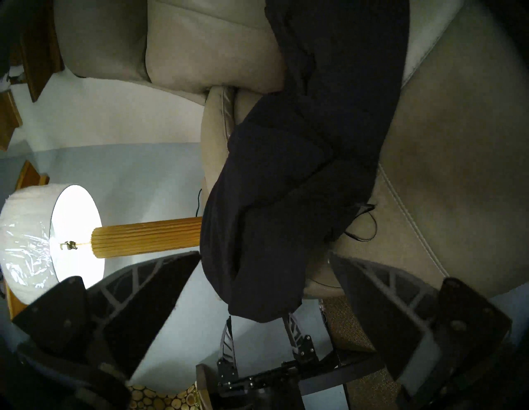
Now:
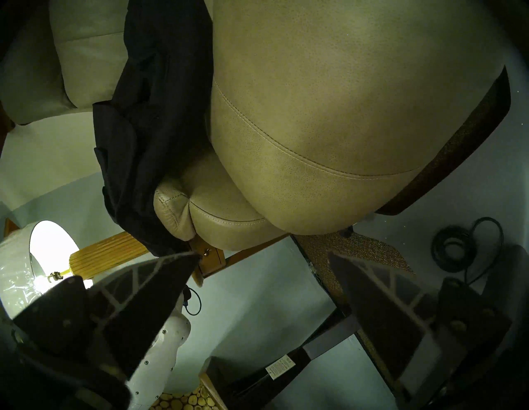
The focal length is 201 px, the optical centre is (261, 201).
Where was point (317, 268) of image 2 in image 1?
[326, 307]
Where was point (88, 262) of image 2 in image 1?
[112, 243]
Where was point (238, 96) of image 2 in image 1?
[413, 196]
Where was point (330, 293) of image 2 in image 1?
[332, 334]
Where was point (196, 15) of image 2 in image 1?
[390, 76]
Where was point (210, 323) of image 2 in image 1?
[210, 330]
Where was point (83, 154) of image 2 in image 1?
[131, 121]
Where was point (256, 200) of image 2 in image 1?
hidden
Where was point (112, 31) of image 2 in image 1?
[232, 18]
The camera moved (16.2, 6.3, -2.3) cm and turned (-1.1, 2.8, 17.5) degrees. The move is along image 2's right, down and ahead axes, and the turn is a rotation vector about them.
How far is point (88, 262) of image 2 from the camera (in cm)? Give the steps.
Match in image 1: (112, 243)
Lens distortion: too large to triangulate
Estimated depth ~ 66.3 cm
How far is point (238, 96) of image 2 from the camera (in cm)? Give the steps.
Match in image 1: (413, 196)
Lens distortion: too large to triangulate
Estimated depth ~ 21.7 cm
